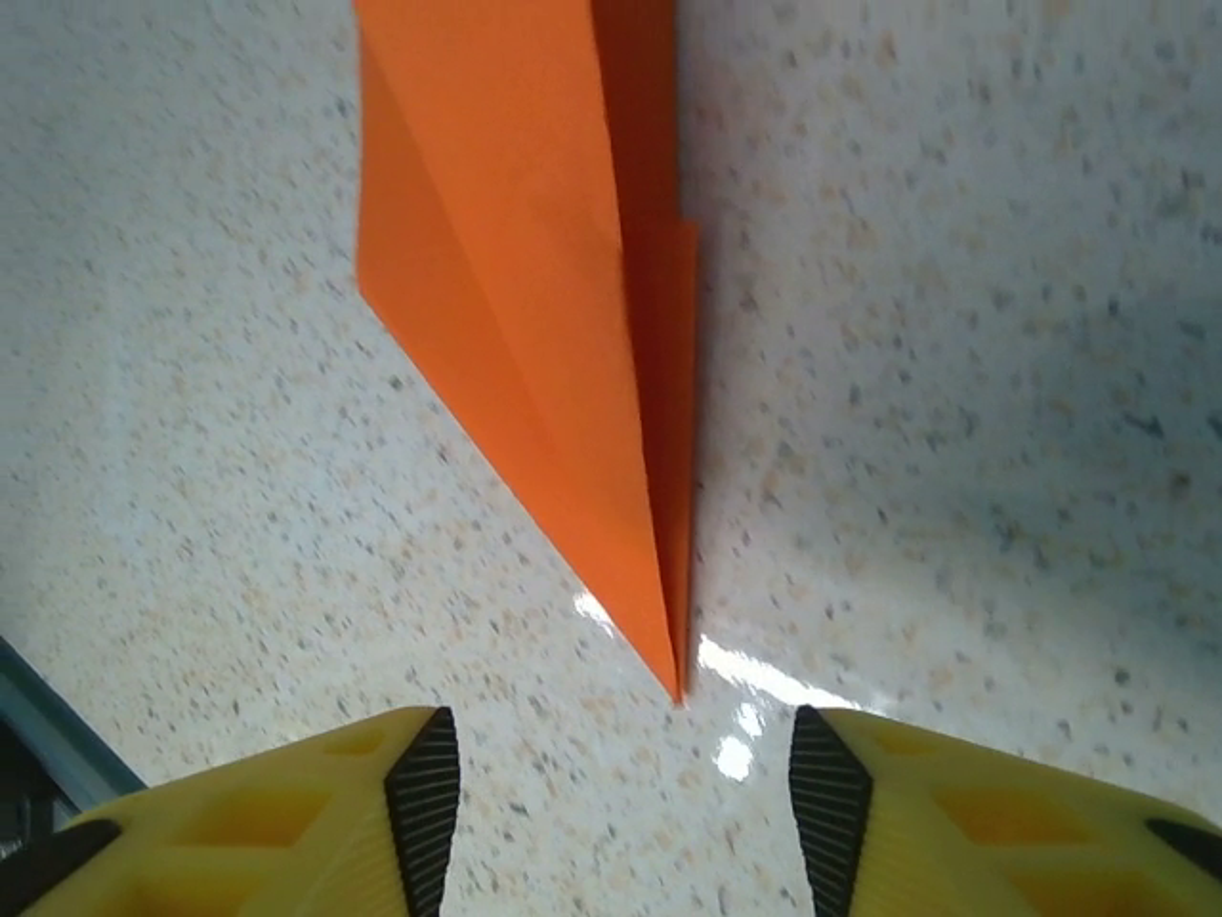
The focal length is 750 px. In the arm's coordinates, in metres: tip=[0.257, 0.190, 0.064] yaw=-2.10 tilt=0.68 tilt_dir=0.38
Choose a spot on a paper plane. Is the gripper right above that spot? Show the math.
Paper plane: at (545, 325)
Where the gripper would land: (786, 634)
Offset right in the picture ≈ -0.040 m
Offset up in the picture ≈ 0.059 m
Picture right, in the arm's axes = (cos(yaw), sin(yaw)) = (cos(-2.10), sin(-2.10)) = (-0.505, -0.863)
Picture up, in the arm's axes = (-sin(yaw), cos(yaw)) = (0.863, -0.505)
Move = offset right × picture right + offset up × picture up = -0.040 × (-0.505, -0.863) + 0.059 × (0.863, -0.505) = (0.071, 0.005) m
New position = tip + move = (0.257, 0.190) + (0.071, 0.005) = (0.328, 0.195) m
Length of the move = √(0.071² + 0.005²) = 0.071 m
Lined up (within 0.02 m)? 0.071 ≥ 0.02, so no
